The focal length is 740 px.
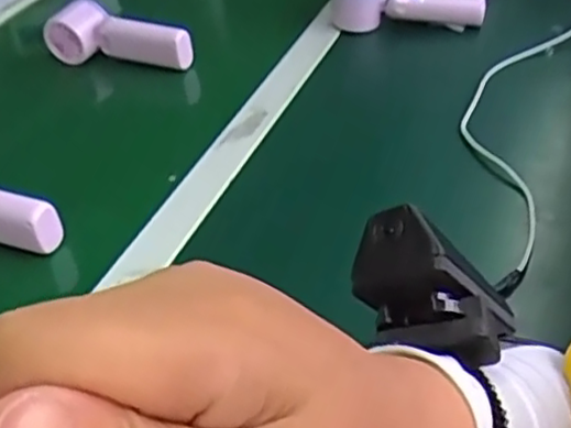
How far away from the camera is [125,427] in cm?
12.8

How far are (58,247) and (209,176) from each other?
15.5 cm

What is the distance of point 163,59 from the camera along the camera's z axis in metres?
0.809

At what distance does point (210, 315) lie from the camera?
139 mm

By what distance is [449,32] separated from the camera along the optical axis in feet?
2.696

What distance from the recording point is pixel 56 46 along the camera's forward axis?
2.781 ft

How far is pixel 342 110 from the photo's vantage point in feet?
2.453

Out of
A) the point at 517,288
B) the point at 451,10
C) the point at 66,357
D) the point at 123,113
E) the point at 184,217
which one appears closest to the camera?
the point at 66,357

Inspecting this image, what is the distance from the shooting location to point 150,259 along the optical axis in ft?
2.334

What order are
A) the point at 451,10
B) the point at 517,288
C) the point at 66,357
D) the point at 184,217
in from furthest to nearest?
the point at 451,10 > the point at 184,217 > the point at 517,288 > the point at 66,357

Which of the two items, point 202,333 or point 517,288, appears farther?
point 517,288

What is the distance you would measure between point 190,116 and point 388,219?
2.142ft

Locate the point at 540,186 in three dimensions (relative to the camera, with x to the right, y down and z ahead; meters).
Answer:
(0.201, -0.022, 0.569)

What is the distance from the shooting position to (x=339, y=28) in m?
0.852

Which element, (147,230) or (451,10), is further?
(451,10)

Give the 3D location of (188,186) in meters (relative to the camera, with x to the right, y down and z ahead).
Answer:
(-0.089, -0.025, 0.683)

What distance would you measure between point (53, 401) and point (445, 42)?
776 millimetres

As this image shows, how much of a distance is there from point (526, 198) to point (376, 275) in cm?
36.5

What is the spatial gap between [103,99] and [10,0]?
0.809 ft

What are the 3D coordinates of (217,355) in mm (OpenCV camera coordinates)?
(-12, 26, 135)

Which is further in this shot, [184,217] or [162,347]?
[184,217]

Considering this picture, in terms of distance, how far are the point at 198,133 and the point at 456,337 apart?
2.285 feet

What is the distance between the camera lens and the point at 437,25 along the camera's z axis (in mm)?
818
